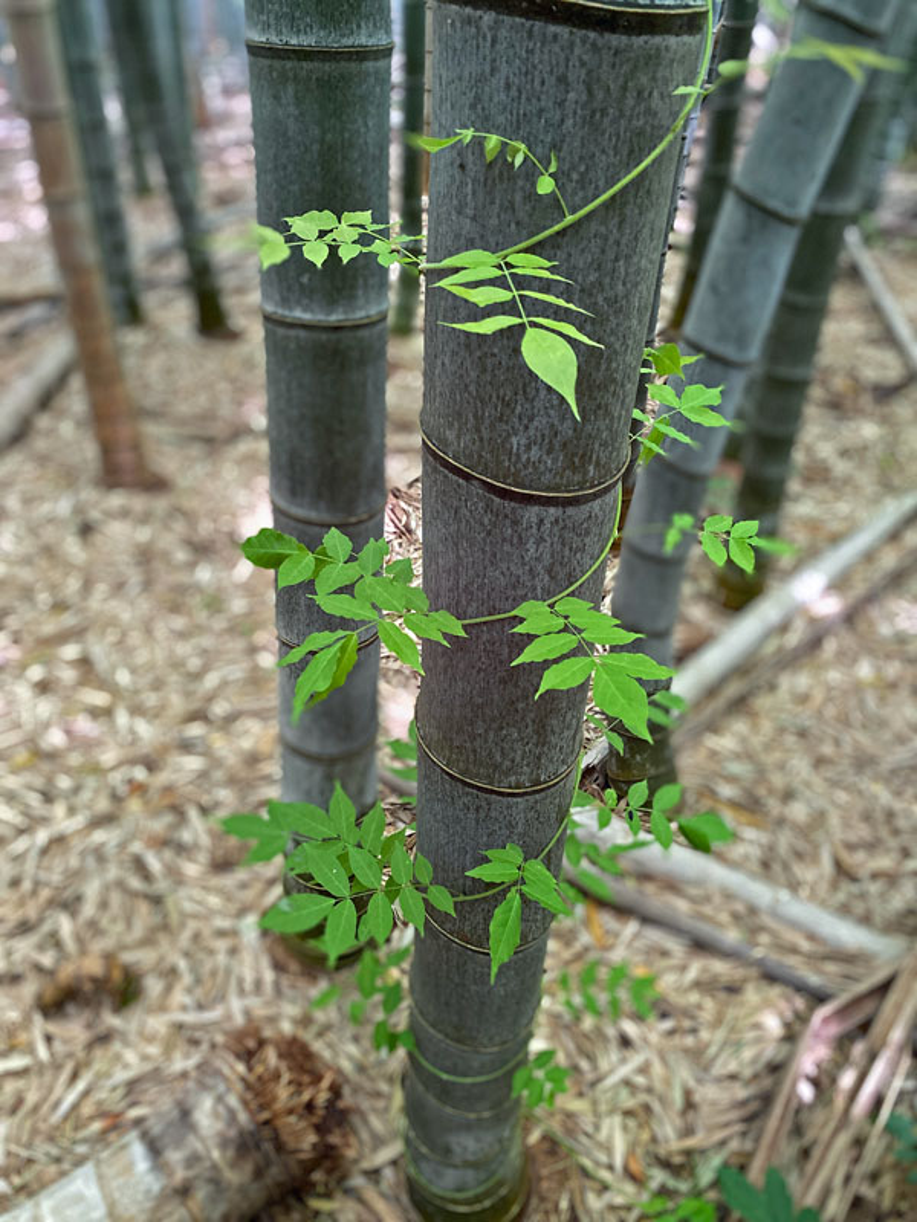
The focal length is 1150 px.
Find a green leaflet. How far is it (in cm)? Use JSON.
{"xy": [505, 931], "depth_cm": 78.8}
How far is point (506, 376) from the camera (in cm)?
66.8
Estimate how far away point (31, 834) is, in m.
1.432
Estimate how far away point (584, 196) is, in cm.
64.2
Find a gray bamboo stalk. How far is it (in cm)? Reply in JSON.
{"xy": [798, 338], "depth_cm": 175.1}
